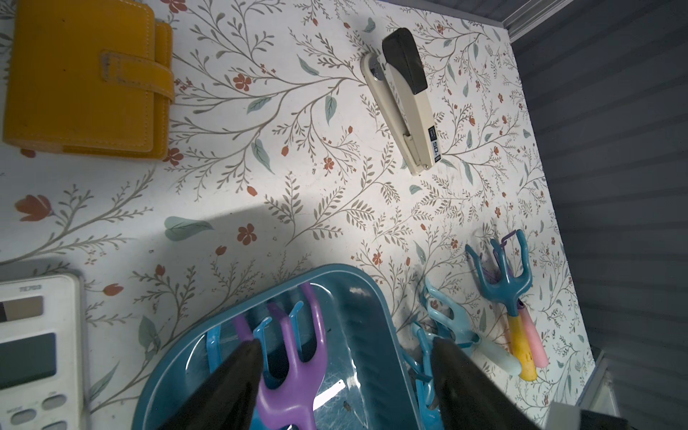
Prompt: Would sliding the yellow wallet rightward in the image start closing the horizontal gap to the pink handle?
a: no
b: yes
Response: b

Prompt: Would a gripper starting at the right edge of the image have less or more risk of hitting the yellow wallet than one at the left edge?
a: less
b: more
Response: a

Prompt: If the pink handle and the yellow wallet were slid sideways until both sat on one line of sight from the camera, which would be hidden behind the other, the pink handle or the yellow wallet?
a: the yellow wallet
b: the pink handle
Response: b

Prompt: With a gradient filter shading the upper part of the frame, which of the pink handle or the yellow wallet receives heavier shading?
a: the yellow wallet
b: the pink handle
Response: a

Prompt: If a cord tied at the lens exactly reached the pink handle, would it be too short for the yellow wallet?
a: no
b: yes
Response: a

